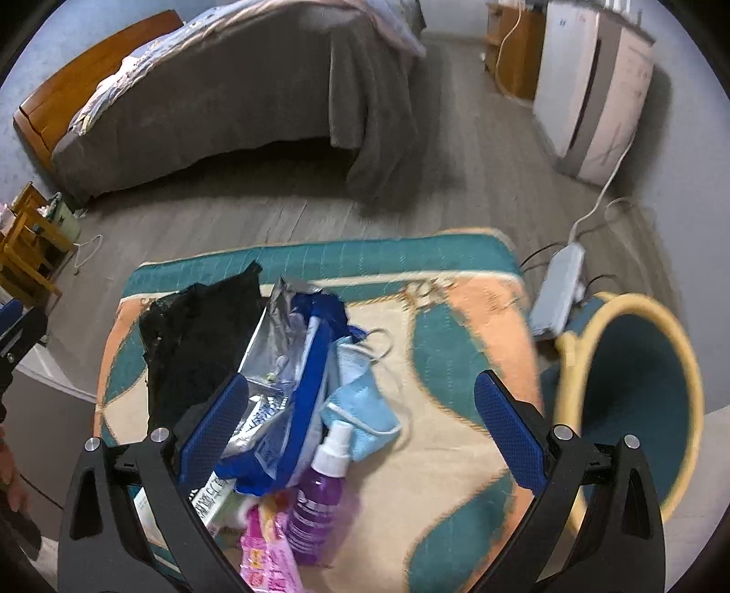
Of pixel (394, 250) and pixel (305, 499), the one farther from the camera is pixel (394, 250).
Pixel (543, 242) lies at roughly 54.1 centimeters from the camera.
In the real scene, pixel (394, 250) and pixel (307, 222) are separated by 42.3 centimeters, point to point.
Measured from the camera, pixel (293, 316) is 17.8 centimeters away.
The range from the camera to pixel (307, 222) is 63.7 centimeters.
The vector from pixel (571, 425) to pixel (545, 167) has a length of 84.2 centimeters.
In terms of distance to the camera, between pixel (571, 425) and pixel (545, 167) the larger belongs to pixel (545, 167).
